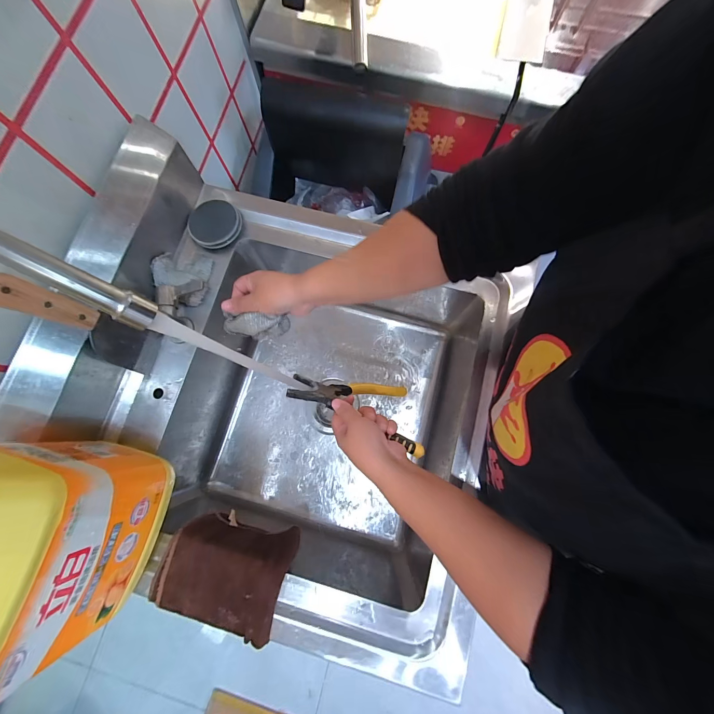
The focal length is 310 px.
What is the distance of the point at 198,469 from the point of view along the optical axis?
0.59 metres

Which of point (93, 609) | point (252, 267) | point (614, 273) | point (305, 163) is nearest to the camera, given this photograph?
point (614, 273)

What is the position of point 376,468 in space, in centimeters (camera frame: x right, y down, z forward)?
(2.1, 11.8, 32.6)

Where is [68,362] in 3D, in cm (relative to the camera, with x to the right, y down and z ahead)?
(-34.6, 0.7, 36.8)

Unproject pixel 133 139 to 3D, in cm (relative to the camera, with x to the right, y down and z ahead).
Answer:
(-29.9, -29.0, 41.0)

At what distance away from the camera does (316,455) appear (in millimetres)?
629

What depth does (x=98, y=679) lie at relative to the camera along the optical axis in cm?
105.0

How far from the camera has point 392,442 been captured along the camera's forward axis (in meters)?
0.37

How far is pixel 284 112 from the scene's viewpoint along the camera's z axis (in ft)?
1.84

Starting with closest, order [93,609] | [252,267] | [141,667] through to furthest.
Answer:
[93,609] < [252,267] < [141,667]

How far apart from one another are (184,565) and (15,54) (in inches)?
22.99

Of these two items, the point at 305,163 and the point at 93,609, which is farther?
the point at 305,163

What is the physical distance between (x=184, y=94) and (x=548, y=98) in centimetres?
63.5

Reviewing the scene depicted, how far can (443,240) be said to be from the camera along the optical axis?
29.3 cm

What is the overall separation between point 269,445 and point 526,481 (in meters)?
0.51

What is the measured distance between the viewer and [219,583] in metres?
0.39

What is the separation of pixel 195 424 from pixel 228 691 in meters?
1.20

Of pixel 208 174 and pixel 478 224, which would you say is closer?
pixel 478 224

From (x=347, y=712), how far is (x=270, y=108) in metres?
1.77

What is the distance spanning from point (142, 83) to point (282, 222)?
28.5 centimetres

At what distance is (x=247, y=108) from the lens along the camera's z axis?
67.7cm

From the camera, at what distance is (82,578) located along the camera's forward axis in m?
0.29

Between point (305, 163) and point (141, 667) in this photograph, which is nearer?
point (305, 163)
